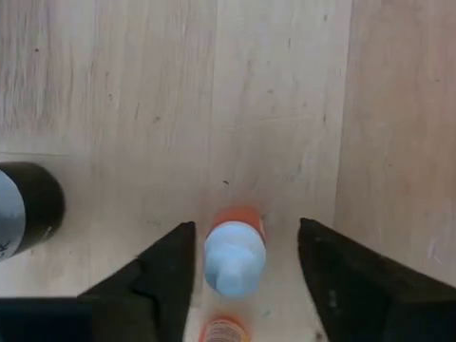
- Lateral offset, tool tip to the small orange food coloring bottle located at (235,258) (centimetres)?
= 0.5 to the left
